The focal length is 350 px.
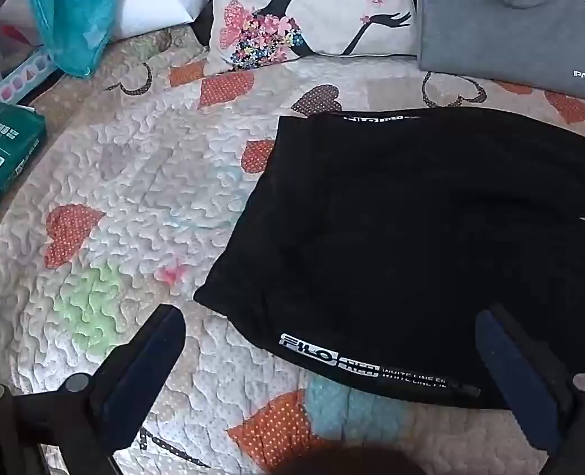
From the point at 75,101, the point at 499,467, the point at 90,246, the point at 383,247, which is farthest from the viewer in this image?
the point at 75,101

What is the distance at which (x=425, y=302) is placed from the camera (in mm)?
257

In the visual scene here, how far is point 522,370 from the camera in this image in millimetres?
69

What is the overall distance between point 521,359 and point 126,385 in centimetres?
10.0

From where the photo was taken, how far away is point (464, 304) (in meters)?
0.25

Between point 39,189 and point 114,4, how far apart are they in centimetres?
39.4

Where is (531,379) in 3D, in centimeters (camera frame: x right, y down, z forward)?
(5.7, 3.7, 6.4)

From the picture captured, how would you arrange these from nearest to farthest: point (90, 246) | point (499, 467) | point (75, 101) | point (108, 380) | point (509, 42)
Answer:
point (108, 380)
point (499, 467)
point (90, 246)
point (509, 42)
point (75, 101)

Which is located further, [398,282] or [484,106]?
[484,106]

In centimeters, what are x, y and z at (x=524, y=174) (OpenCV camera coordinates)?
(24.3, -6.3, 30.1)

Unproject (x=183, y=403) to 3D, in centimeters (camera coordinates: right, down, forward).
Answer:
(-9.1, 13.5, 24.9)

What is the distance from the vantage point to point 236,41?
49.9 centimetres

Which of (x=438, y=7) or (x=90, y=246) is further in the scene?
(x=438, y=7)

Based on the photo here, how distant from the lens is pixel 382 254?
28.8cm

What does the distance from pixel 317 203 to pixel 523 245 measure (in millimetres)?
201

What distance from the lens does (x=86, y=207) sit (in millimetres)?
375

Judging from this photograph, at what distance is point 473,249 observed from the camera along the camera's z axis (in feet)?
0.89

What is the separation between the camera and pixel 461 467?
198mm

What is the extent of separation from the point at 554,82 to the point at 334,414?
0.57 metres

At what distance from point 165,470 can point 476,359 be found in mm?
268

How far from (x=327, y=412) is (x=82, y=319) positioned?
0.794 feet

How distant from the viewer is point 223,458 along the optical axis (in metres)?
0.23

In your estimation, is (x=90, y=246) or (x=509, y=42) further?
(x=509, y=42)
